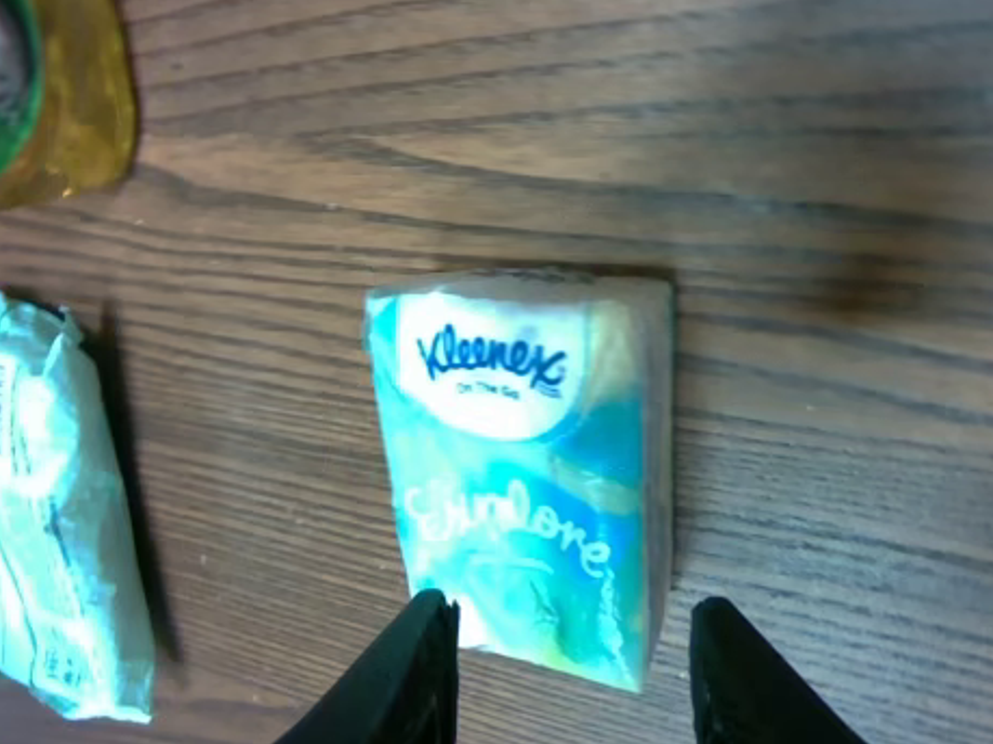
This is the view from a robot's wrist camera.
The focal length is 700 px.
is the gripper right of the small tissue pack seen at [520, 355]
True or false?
true
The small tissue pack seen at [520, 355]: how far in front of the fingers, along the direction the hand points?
0.035m
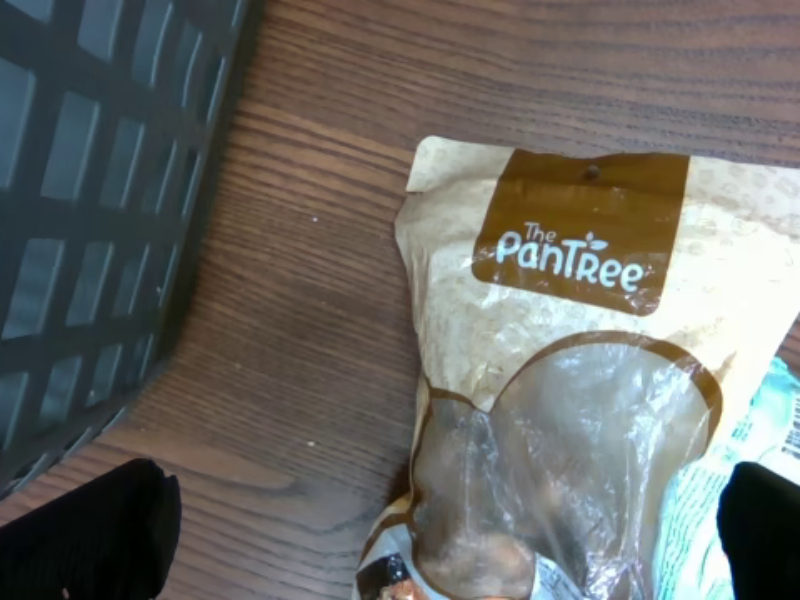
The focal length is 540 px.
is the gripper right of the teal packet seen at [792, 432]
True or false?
false
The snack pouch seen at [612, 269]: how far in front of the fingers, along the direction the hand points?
0.110m
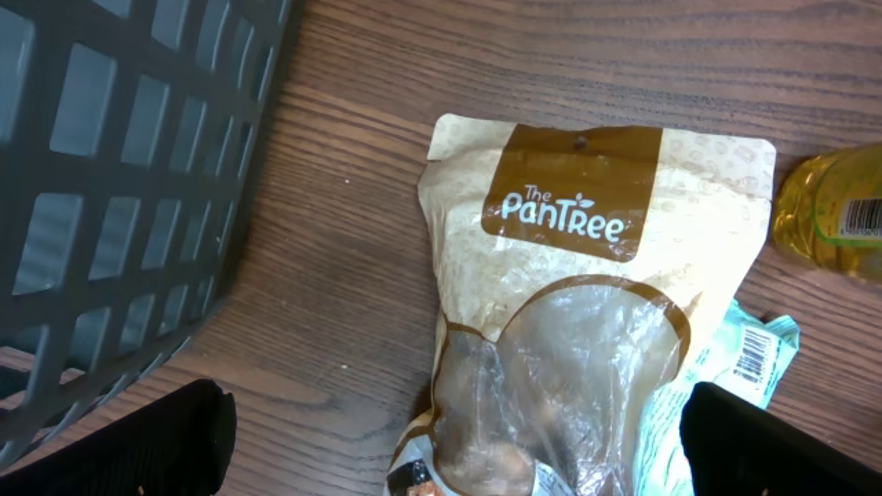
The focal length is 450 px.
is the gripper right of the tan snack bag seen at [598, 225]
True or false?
false
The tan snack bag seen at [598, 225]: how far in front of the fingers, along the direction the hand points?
0.109m
